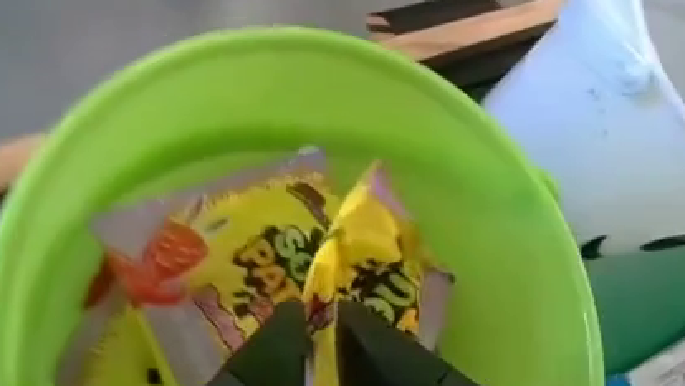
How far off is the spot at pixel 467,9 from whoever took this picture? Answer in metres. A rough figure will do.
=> roughly 0.36 metres
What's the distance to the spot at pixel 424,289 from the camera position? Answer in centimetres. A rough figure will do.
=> roughly 16 centimetres
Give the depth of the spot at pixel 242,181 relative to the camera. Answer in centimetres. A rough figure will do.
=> roughly 16 centimetres
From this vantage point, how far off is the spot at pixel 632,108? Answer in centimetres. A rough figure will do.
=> roughly 21 centimetres
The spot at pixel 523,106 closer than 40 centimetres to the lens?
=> yes
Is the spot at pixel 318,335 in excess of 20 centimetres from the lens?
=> no
